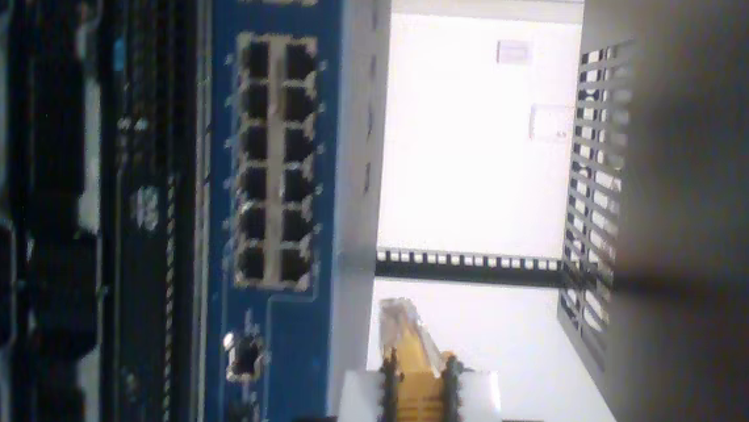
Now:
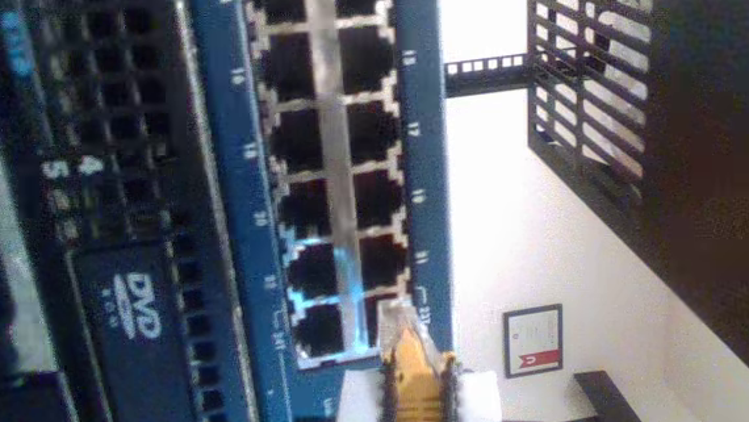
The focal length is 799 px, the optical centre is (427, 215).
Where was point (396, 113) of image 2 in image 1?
[311, 136]
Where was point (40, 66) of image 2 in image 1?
[128, 70]
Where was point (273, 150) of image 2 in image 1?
[241, 144]
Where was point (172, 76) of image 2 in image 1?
[190, 88]
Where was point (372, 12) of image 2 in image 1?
[304, 78]
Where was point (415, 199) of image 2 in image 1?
[317, 190]
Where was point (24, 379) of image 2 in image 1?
[79, 234]
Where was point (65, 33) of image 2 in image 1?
[144, 58]
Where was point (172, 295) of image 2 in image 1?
[166, 207]
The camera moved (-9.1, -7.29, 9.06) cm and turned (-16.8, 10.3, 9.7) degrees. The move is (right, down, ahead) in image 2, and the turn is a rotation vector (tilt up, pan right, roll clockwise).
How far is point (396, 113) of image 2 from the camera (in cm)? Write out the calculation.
Same point in image 1: (311, 136)
Lens distortion: small
Without the rotation = (311, 136) rotated by (16.8, -10.3, -9.7) degrees = (109, -87)
Parallax in x = 109 - 396 = -287 px
Pixels from centre = 109 - 427 = -318 px
Depth = (focal length · move right - pixels from centre · move ahead) / parallax = (799 · (-9.1) - (-318) · 9.06) / (-287) = (-7270.9 - (-2881.08)) / (-287) = -4389.82 / (-287) = 15.3 cm
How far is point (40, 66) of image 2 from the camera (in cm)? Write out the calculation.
Same point in image 1: (128, 70)
Lens distortion: small
Without the rotation = (128, 70) rotated by (16.8, -10.3, -9.7) degrees = (-139, -142)
Parallax in y = -142 - 66 = -208 px
Pixels from centre = -142 - 215 = -357 px
Depth = (focal length · move down - pixels from centre · move ahead) / parallax = (799 · (-7.29) - (-357) · 9.06) / (-208) = (-5824.71 - (-3234.42)) / (-208) = -2590.29 / (-208) = 12.5 cm
